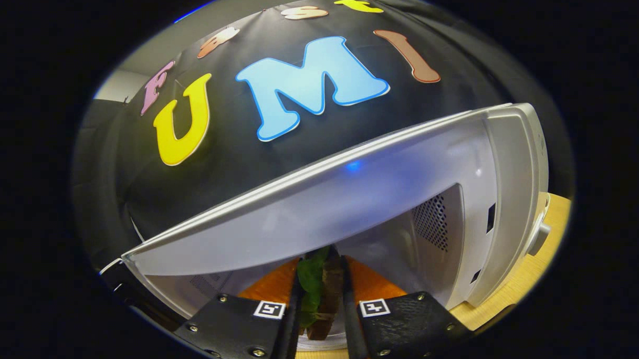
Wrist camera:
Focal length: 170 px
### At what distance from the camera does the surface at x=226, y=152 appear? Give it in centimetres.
38.5 centimetres

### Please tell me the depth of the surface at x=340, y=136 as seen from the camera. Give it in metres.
0.369 metres

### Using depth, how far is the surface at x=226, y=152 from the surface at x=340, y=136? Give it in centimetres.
28.1 centimetres

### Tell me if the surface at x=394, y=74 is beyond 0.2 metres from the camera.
Yep

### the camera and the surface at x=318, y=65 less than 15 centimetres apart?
Nope

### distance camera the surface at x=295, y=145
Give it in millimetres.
377 millimetres

